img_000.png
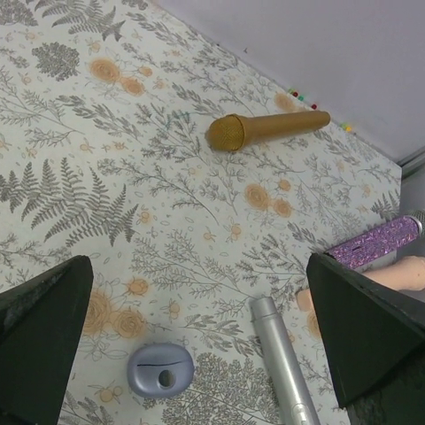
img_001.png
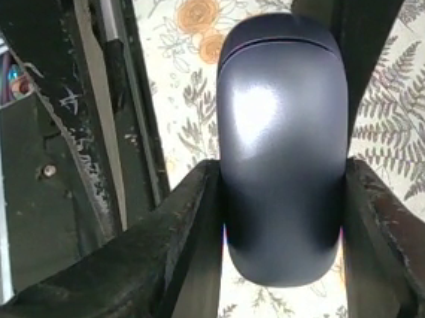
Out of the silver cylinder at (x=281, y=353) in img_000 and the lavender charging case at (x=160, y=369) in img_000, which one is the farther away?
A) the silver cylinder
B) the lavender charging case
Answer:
A) the silver cylinder
